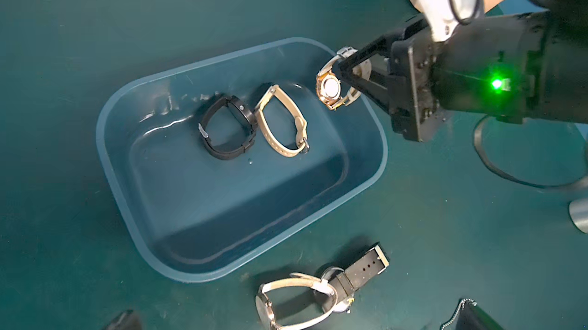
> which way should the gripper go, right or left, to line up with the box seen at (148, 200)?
left
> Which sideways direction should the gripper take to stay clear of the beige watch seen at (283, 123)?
right
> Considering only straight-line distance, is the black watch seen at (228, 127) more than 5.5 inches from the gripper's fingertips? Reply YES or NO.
YES
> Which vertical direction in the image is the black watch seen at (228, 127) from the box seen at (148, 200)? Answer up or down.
up
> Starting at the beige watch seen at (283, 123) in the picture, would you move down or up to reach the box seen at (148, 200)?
down
